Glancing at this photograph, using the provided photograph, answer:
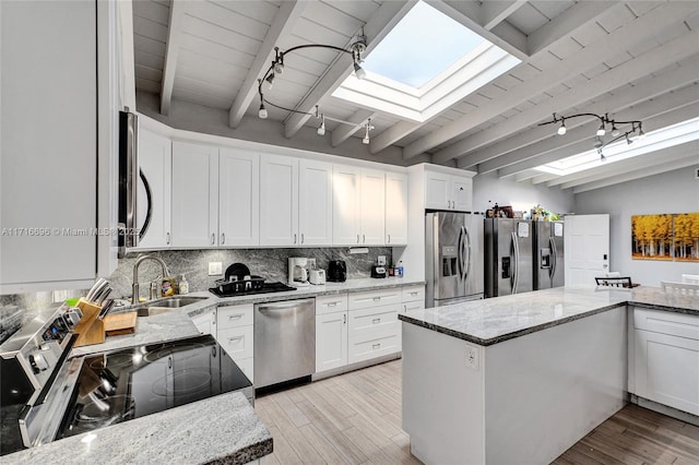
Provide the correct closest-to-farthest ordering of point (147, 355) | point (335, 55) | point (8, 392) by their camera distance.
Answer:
point (8, 392), point (147, 355), point (335, 55)

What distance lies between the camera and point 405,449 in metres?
2.17

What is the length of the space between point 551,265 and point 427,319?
4417 mm

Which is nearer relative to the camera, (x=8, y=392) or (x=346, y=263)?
(x=8, y=392)

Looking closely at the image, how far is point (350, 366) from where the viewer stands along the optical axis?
341cm

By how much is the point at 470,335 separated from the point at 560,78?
237cm

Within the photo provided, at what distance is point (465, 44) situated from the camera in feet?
8.76

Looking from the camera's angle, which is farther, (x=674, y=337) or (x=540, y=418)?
(x=674, y=337)

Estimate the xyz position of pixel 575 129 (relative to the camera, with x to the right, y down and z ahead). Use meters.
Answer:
(2.93, -1.34, 4.13)

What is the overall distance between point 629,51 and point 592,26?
0.59 meters

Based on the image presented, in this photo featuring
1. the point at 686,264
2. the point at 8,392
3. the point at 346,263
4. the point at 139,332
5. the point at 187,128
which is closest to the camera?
the point at 8,392

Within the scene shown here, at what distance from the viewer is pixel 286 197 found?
3.31 metres

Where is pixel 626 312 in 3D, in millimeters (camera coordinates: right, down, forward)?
(2339, 678, 2684)

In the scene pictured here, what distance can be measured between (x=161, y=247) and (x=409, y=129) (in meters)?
2.76

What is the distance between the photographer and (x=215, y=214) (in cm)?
293

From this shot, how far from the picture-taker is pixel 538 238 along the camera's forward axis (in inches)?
205

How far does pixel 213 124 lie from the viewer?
128 inches

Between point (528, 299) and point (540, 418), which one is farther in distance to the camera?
point (528, 299)

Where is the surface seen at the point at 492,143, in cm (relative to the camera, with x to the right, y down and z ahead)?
(205, -128, 458)

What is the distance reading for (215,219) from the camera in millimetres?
2934

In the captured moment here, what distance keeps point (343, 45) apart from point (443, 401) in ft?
8.11

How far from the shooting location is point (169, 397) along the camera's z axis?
41.9 inches

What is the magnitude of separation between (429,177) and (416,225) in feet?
2.10
